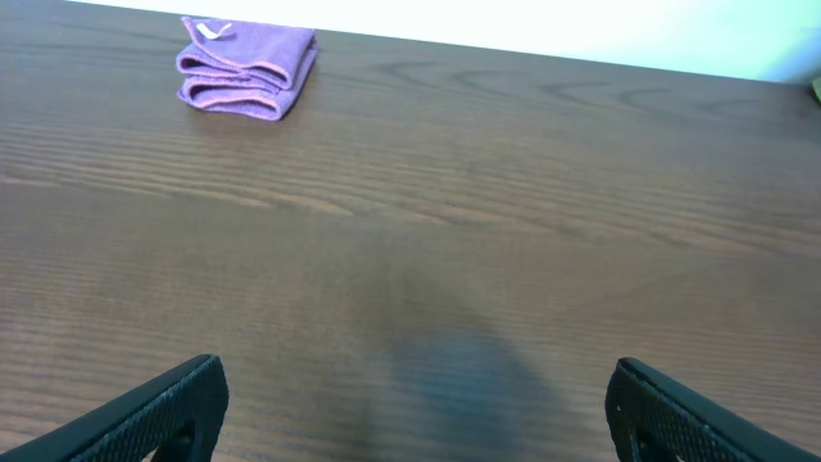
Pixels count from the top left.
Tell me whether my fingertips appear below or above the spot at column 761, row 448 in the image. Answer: above
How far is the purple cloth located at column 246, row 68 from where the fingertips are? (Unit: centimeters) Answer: 36.9 centimeters
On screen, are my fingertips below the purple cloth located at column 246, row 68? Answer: yes
